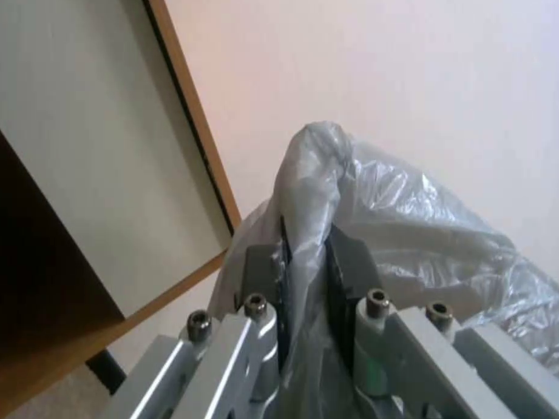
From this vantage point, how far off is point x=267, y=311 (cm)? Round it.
10 centimeters
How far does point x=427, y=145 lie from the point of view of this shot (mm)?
549 millimeters
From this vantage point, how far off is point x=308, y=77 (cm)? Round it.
44 centimeters
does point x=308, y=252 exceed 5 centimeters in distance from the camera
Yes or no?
yes
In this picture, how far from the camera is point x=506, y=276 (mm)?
150 millimeters
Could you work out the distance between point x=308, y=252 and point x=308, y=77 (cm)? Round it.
36 centimeters
